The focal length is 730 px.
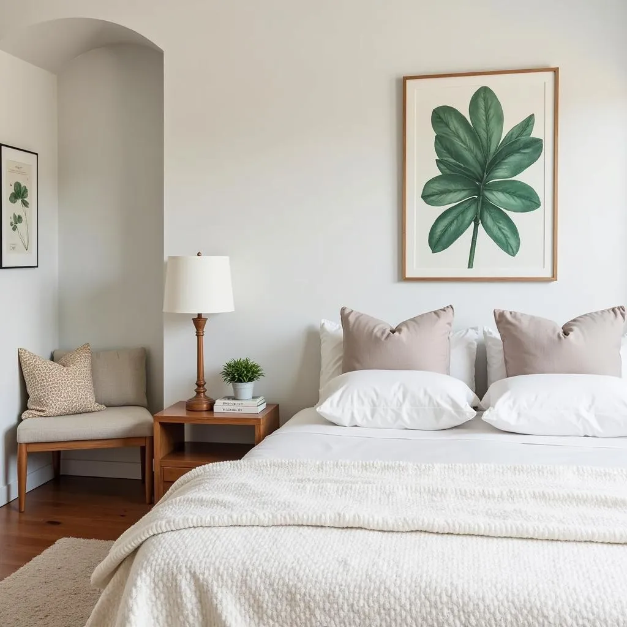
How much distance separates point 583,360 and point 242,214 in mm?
1781

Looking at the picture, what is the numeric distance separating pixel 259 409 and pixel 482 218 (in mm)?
1401

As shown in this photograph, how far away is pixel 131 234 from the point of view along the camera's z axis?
4203 millimetres

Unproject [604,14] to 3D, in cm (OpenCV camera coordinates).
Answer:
(133, -136, 331)

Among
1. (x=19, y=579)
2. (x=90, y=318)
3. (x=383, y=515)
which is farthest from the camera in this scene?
(x=90, y=318)

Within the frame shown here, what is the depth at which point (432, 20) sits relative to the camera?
11.3ft

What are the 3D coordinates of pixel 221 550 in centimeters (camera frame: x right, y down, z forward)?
(-22, 56, 172)

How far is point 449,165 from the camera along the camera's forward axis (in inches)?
137

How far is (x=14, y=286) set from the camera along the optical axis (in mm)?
3873

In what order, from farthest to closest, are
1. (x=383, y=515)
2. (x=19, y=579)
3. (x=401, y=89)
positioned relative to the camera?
1. (x=401, y=89)
2. (x=19, y=579)
3. (x=383, y=515)

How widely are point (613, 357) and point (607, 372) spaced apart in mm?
78

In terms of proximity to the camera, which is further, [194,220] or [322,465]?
[194,220]

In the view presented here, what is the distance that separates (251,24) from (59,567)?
2673 millimetres

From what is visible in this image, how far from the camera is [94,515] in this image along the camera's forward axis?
3.63 metres

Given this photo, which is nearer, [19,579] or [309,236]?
[19,579]

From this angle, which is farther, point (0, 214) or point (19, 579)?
point (0, 214)

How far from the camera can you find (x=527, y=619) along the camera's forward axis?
149cm

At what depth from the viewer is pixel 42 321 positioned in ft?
13.6

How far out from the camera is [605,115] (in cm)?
334

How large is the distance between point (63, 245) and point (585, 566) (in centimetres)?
354

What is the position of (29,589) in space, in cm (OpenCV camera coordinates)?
(-109, 106, 280)

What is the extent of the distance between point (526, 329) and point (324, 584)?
1.81 meters

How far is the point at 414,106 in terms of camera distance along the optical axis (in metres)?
3.49
